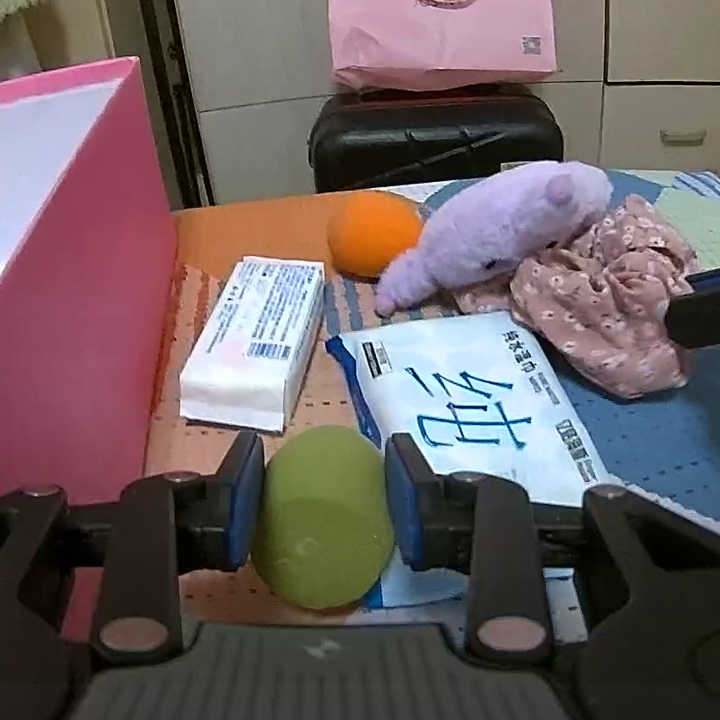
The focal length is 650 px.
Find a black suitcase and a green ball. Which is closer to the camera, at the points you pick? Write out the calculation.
Black suitcase: pixel (366, 140), depth ~ 83.5 cm
Green ball: pixel (322, 541), depth ~ 13.5 cm
Depths: 13.5 < 83.5
Answer: green ball
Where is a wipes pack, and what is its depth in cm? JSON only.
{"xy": [472, 385], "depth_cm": 21.6}
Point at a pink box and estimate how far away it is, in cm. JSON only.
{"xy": [31, 184], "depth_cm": 32.1}
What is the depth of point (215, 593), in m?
0.176
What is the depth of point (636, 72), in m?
0.961
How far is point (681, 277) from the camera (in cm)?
20.8
